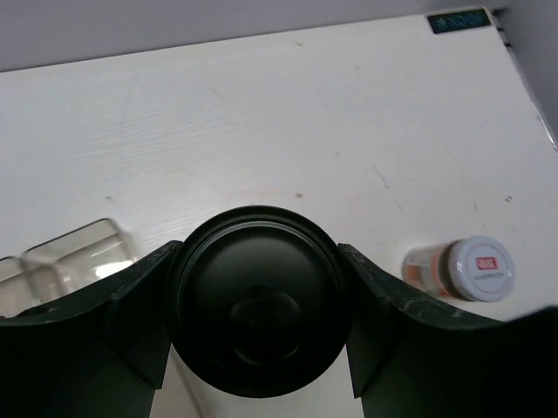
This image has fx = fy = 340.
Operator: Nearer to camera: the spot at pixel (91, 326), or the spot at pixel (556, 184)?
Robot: the spot at pixel (91, 326)
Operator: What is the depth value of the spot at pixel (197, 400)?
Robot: 33.2 centimetres
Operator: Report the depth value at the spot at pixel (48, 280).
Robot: 33.2 centimetres
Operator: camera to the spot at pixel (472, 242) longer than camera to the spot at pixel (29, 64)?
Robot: no
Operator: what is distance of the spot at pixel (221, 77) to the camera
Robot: 41.5 centimetres
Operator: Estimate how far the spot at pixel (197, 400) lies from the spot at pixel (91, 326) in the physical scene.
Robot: 30.8 centimetres
